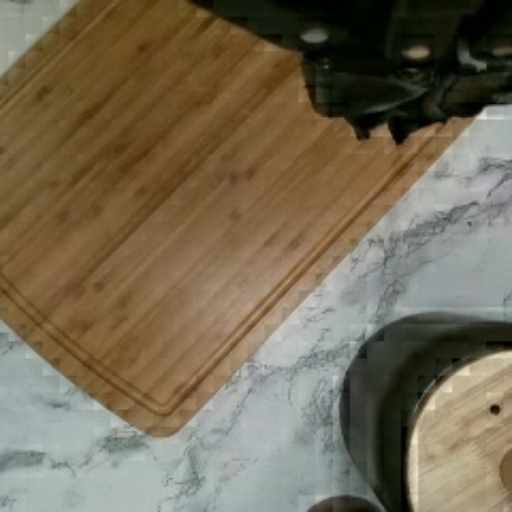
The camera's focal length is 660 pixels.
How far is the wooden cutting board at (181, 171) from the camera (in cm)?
53.4
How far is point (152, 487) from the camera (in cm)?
52.6
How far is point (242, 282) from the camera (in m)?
0.53
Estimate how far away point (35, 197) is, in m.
0.52
